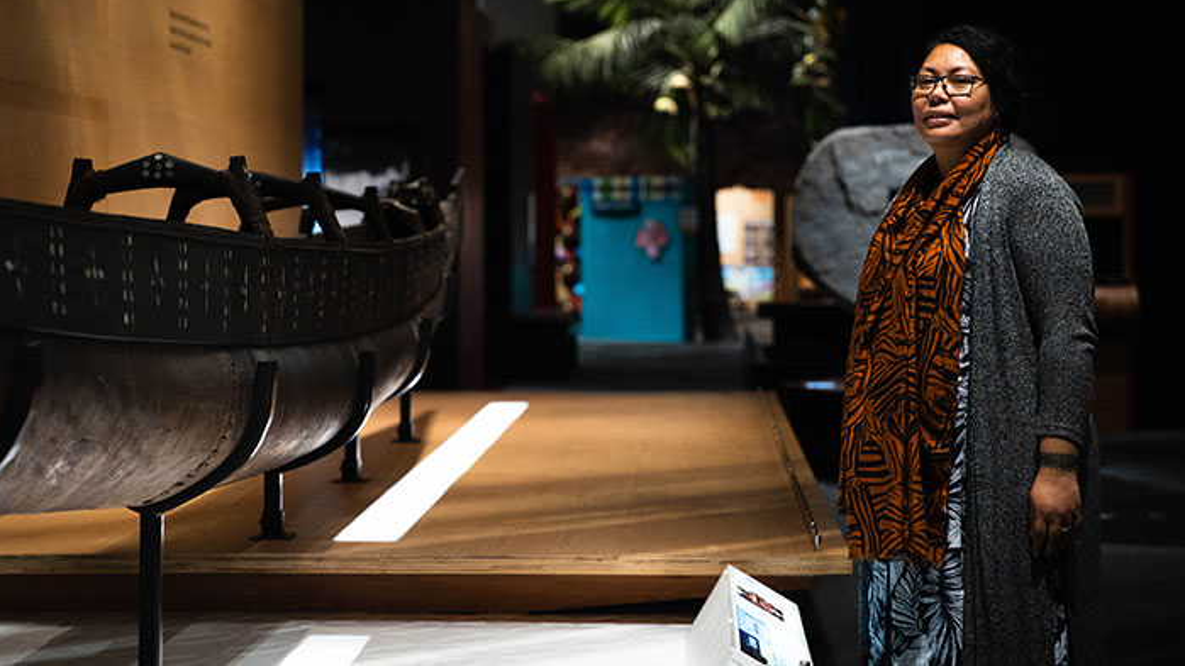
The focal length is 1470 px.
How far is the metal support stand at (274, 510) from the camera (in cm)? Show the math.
Edge pixels: (277, 470), (274, 540)
True size ~ 17.3 cm
Size in pixels = sqrt((277 - 274)**2 + (540 - 470)**2) = 70 px
Depth = focal length * true size / size in pixels = 1470 * 17.3 / 70 = 363.3 cm
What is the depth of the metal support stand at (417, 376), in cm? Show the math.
Edge pixels: (423, 321), (406, 443)
True size ~ 38.8 cm
Size in pixels = sqrt((423 - 406)**2 + (443 - 321)**2) = 123 px
Depth = focal length * true size / size in pixels = 1470 * 38.8 / 123 = 463.7 cm
